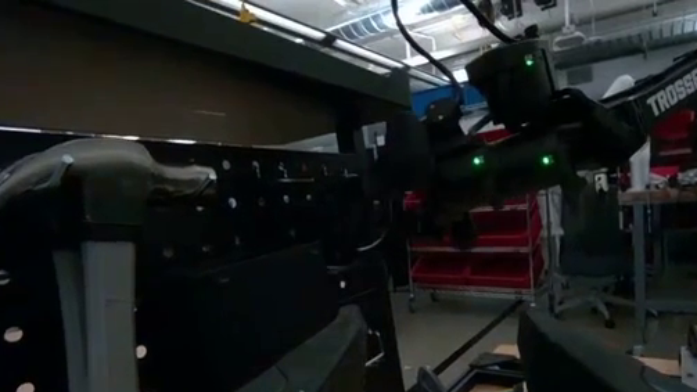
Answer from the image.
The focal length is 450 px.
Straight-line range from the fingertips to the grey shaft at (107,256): 171 mm.
